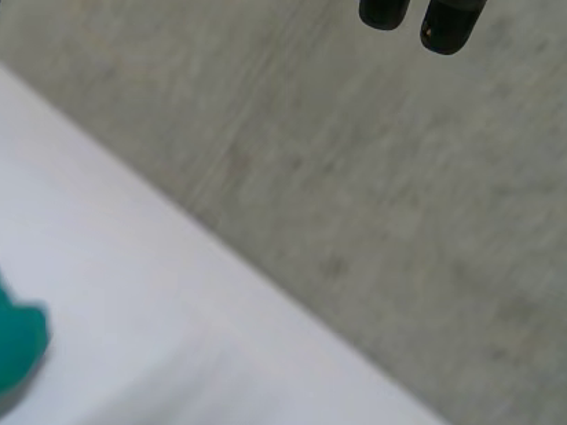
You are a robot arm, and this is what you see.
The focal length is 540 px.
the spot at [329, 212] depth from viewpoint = 689 millimetres
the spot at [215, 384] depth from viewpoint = 497 millimetres
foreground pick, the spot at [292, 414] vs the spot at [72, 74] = the spot at [292, 414]
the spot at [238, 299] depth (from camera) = 644 millimetres
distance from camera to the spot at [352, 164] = 671 millimetres
